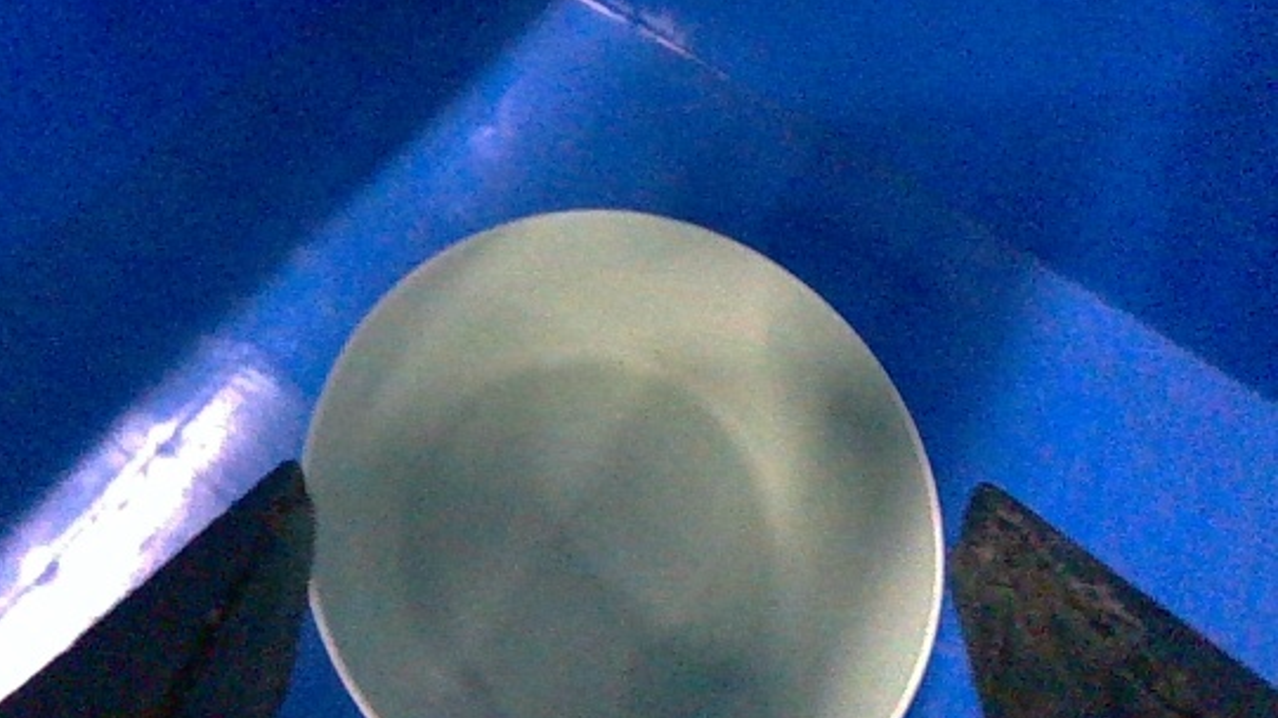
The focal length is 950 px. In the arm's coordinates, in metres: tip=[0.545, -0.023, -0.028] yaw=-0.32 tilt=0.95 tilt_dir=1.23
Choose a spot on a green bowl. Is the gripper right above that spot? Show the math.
Green bowl: at (622, 511)
Where the gripper would land: (564, 599)
Offset right in the picture ≈ 0.013 m
Offset up in the picture ≈ 0.020 m
Picture right, in the arm's axes = (cos(yaw), sin(yaw)) = (cos(-0.32), sin(-0.32)) = (0.949, -0.315)
Picture up, in the arm's axes = (-sin(yaw), cos(yaw)) = (0.315, 0.949)
Move = offset right × picture right + offset up × picture up = 0.013 × (0.949, -0.315) + 0.020 × (0.315, 0.949) = (0.019, 0.015) m
New position = tip + move = (0.545, -0.023) + (0.019, 0.015) = (0.564, -0.008) m
Length of the move = √(0.019² + 0.015²) = 0.024 m
Lined up (within 0.02 m)? 0.024 ≥ 0.02, so no
